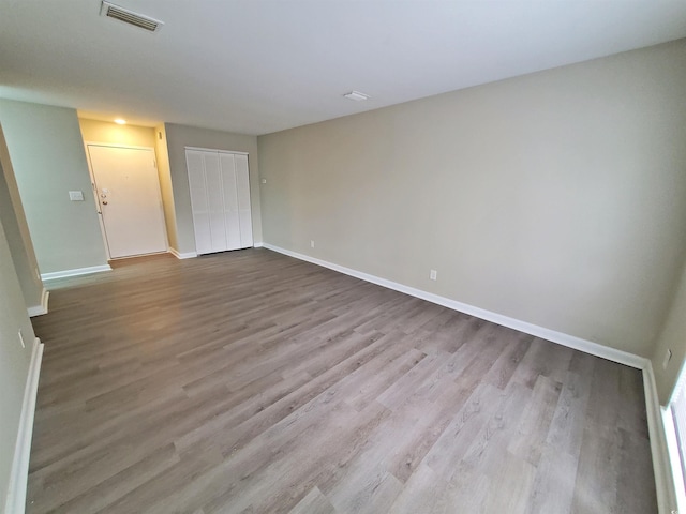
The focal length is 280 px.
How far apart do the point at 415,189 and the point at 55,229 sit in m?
5.15

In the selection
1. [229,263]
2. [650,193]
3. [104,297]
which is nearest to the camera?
[650,193]

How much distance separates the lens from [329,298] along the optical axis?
12.0 ft

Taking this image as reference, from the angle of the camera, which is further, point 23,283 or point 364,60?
point 23,283

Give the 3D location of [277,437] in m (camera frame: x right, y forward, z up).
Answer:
(-0.39, 1.64, -1.07)

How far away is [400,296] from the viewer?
3.74m

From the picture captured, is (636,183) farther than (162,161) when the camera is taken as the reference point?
No

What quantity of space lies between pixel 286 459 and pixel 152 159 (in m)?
5.95

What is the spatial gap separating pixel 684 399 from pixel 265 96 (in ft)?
13.6

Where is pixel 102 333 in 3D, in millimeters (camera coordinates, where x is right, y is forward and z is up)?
(-2356, 2707, -750)

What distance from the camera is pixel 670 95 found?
195cm

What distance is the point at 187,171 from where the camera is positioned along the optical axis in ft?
17.0

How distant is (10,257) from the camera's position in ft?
6.82

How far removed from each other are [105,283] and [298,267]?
2.83m

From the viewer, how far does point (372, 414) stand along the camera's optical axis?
1.82 meters

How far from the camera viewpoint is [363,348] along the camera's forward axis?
8.32ft

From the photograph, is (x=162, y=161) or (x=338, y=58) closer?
(x=338, y=58)

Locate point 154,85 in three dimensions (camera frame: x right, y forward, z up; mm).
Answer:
(-1933, 2842, 1768)

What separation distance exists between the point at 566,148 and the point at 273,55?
255 cm

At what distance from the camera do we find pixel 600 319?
2.41 m

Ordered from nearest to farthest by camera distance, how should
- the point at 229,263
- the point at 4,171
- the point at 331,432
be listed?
the point at 331,432 → the point at 4,171 → the point at 229,263

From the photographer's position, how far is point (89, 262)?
4.38 meters

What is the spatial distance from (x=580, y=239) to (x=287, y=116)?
3861mm
